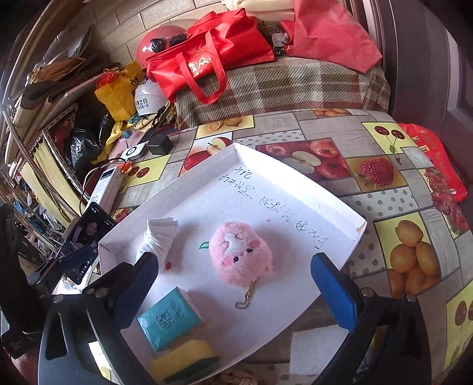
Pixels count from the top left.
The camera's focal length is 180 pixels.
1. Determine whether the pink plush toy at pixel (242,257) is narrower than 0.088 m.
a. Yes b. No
a
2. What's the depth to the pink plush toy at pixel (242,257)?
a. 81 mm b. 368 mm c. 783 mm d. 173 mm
d
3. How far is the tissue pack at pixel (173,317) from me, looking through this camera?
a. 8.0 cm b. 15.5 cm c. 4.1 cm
b
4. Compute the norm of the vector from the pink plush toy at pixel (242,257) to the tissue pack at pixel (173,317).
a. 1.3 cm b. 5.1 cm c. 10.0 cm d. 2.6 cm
c
